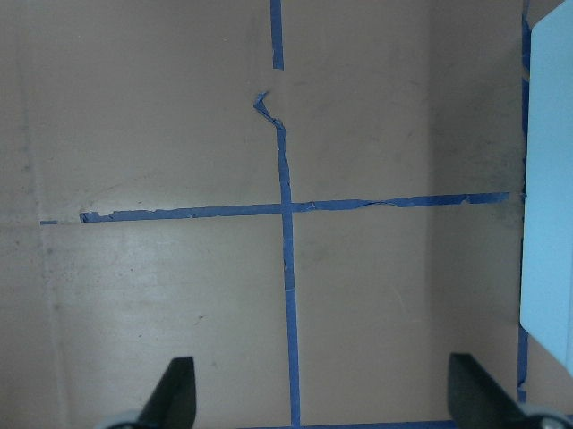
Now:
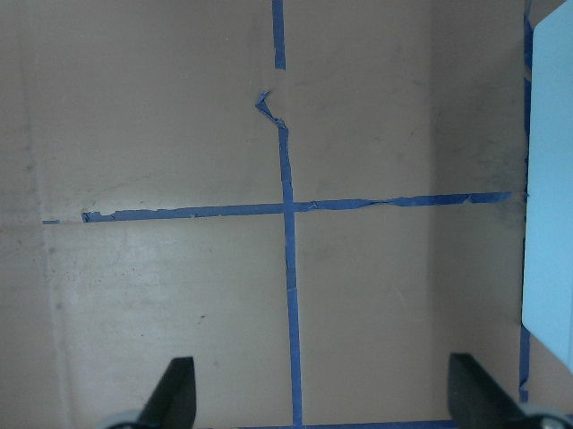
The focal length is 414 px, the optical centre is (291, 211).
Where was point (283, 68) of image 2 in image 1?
[281, 68]
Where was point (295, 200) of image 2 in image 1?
[293, 201]
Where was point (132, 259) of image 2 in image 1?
[130, 260]
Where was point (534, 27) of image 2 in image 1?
[532, 27]
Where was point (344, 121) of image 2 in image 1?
[342, 122]
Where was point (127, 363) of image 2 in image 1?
[125, 364]
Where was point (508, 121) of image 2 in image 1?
[507, 122]
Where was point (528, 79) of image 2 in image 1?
[526, 79]
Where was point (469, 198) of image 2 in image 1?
[467, 199]
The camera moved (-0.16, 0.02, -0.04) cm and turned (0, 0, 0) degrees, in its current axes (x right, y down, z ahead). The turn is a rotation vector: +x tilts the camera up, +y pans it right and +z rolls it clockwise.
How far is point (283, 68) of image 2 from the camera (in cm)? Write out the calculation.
Same point in image 1: (281, 68)
Lens distortion: small
Without the rotation = (281, 68) rotated by (0, 0, 0) degrees = (281, 68)
Shift in x = 281 - 283 = -2 px, too small to triangulate
Depth ≈ 39.8 cm
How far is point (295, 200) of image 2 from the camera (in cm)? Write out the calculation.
Same point in image 1: (293, 201)
Lens distortion: small
Without the rotation = (293, 201) rotated by (0, 0, 0) degrees = (293, 201)
Shift in x = 293 - 295 = -2 px, too small to triangulate
Depth ≈ 41.5 cm
